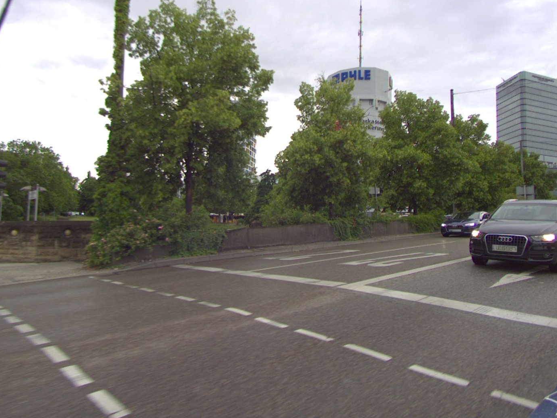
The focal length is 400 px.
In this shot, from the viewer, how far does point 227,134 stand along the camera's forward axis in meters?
14.8

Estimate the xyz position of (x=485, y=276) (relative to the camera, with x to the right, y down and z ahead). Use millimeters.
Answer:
(4104, 1295, 8508)

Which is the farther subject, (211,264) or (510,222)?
(211,264)

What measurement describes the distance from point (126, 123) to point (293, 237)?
8073 millimetres

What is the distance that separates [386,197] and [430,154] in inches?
195

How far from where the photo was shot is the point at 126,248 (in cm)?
1172

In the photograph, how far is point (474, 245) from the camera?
10159 millimetres

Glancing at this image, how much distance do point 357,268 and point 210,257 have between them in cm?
524

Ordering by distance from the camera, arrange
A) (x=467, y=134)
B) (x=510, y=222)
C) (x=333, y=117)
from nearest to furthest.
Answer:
(x=510, y=222) → (x=333, y=117) → (x=467, y=134)

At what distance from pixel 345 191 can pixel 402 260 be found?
360 inches

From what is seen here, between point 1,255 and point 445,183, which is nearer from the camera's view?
point 1,255

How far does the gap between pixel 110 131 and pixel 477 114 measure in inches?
1323

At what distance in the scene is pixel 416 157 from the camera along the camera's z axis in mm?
26700

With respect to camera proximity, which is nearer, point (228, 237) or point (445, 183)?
point (228, 237)

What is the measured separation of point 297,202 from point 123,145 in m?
10.3

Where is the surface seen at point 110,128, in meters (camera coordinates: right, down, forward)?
(-5.65, -2.61, 12.93)

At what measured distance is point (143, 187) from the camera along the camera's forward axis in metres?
14.3

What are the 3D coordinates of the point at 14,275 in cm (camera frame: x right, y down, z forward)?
(-715, 174, 1019)

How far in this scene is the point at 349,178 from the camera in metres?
20.1

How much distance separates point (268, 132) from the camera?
16768 millimetres

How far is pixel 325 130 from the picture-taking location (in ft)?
66.9

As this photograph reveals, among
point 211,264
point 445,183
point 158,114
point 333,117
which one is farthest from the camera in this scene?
point 445,183

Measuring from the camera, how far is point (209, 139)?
14999mm
